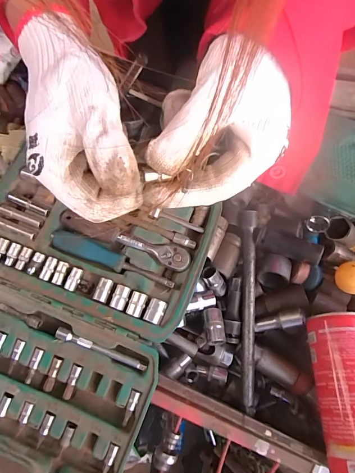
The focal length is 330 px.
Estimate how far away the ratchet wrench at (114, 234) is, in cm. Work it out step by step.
Edge pixels: (62, 213), (189, 262)
Real span across the line of sight ≈ 15.3 cm
Apparent span = √((189 - 62)² + (262 - 213)²) = 136 px
Depth = focal length × real span / apparent span = 330 × 15.3 / 136 = 37.1 cm
